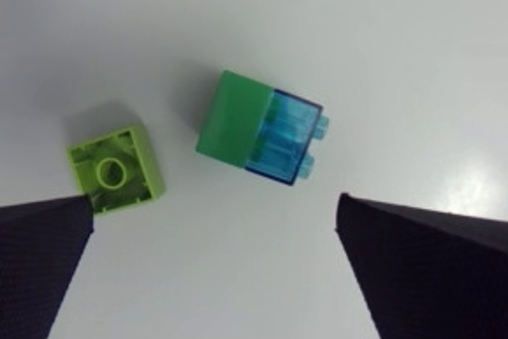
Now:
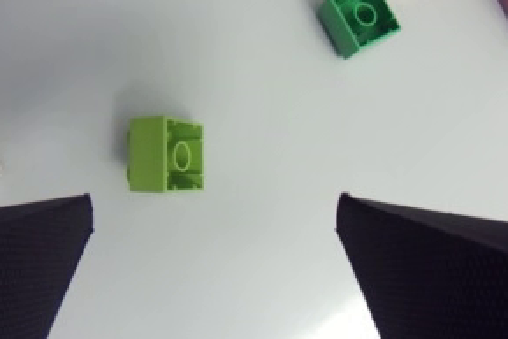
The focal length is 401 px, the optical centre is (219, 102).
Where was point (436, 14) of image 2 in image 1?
out of view
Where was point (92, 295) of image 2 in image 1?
[126, 310]
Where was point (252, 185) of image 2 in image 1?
hidden
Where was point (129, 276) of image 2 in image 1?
[151, 284]
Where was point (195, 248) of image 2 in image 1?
[204, 242]
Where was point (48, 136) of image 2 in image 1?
[32, 175]
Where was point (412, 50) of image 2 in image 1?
out of view
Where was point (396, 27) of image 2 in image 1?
out of view
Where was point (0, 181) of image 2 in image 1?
hidden
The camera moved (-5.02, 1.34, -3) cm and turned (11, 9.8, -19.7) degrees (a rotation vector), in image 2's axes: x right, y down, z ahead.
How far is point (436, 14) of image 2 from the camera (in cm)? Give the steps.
In image 1: out of view, so can't triangulate
Depth by eye ≈ 22.6 cm
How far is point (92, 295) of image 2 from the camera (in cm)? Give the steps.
In image 1: (126, 310)
Lens distortion: too large to triangulate
Depth by eye ≈ 17.6 cm
